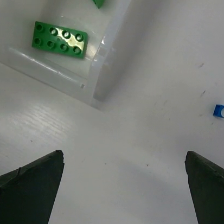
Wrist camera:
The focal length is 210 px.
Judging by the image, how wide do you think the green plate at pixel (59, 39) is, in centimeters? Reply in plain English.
To grasp the green plate at pixel (59, 39), the gripper must open about 3.2 cm.
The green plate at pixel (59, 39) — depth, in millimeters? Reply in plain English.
In camera coordinates, the green plate at pixel (59, 39) has a depth of 261 mm.
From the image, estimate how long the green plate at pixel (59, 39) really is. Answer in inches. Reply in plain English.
At full length, the green plate at pixel (59, 39) measures close to 2.6 in.
